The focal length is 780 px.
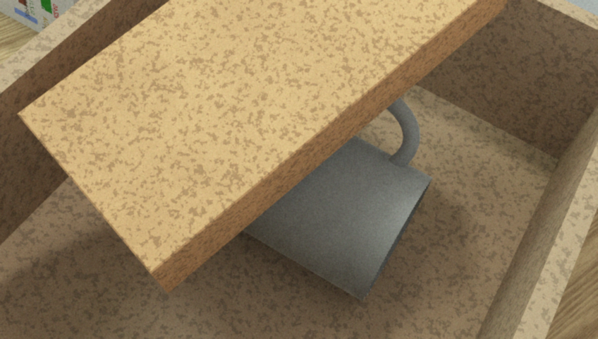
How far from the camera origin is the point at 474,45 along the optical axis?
555mm

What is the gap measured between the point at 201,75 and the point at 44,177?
0.15 m

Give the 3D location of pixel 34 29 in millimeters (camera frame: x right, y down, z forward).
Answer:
(-196, -103, 580)

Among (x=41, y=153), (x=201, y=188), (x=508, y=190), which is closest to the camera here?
(x=201, y=188)

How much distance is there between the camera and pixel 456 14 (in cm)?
39.6

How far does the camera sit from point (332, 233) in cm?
43.7

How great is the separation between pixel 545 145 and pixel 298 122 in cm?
27.6

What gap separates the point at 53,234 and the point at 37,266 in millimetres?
23

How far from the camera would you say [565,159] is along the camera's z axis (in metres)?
0.54

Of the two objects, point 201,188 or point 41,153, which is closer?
point 201,188

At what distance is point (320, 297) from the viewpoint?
487mm

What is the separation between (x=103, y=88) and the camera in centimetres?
37.9

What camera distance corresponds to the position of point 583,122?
1.809 ft

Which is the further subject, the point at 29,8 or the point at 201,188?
the point at 29,8

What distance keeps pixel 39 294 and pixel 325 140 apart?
197 millimetres

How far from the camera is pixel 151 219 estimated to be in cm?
36.0

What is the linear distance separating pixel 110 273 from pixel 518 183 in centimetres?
29.2

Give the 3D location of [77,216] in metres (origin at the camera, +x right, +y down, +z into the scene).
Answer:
(-0.139, 0.029, 0.493)

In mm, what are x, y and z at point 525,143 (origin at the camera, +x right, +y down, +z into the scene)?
(170, -20, 590)

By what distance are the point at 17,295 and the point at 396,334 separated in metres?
0.23

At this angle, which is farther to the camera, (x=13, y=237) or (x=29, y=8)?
(x=29, y=8)

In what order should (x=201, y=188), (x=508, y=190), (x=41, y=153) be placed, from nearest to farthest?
(x=201, y=188) → (x=41, y=153) → (x=508, y=190)

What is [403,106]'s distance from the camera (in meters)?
0.45
